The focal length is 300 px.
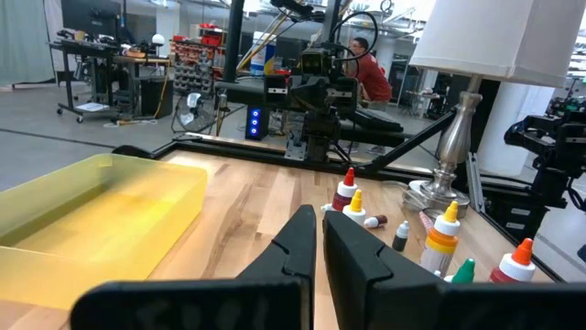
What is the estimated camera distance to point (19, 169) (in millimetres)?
1948

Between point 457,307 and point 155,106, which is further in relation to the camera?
point 155,106

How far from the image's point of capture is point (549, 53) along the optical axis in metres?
0.43

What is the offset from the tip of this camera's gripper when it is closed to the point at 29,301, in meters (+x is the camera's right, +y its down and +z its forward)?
(-0.276, 0.114, 0.185)

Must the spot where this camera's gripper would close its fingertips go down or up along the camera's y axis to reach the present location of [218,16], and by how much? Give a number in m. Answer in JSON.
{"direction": "up", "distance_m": 2.210}

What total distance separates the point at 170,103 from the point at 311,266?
430.2 cm

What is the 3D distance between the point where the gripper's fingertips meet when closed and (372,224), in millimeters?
457

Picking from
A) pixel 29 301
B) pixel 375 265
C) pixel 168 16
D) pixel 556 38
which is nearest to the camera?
pixel 375 265

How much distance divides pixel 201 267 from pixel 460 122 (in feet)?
1.76

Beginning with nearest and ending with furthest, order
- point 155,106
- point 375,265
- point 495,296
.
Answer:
1. point 495,296
2. point 375,265
3. point 155,106

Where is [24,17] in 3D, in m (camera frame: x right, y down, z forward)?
(-3.536, -1.955, 3.838)

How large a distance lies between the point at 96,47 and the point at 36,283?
3772mm

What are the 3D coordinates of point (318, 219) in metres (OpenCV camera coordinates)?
(0.007, 0.016, 0.092)

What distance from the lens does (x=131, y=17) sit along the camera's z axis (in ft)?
13.39

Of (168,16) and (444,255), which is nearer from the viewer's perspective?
(444,255)

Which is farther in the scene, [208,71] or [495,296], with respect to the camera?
[208,71]

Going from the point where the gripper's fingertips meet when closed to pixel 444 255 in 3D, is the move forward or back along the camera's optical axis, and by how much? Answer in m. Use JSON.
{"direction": "forward", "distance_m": 0.278}

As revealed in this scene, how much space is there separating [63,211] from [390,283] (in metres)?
0.55

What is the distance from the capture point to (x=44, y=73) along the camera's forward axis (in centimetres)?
408.9

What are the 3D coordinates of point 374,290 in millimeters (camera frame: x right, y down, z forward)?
(16, 24, 59)

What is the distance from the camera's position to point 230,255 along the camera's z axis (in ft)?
1.38

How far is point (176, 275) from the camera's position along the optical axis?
37.3 centimetres

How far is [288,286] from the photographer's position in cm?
3.5

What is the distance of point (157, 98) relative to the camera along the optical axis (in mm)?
3769

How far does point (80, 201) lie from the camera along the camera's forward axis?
1.571 feet

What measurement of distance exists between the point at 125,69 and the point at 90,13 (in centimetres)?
67.9

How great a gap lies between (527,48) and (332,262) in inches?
19.70
